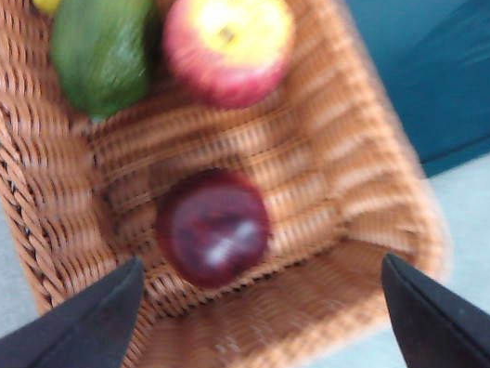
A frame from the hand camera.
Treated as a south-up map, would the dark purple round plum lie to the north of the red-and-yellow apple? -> Yes.
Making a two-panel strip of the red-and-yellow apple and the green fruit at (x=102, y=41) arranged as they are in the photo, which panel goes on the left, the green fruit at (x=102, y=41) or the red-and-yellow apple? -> The green fruit.
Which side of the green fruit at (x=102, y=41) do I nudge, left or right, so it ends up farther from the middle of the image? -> Right.
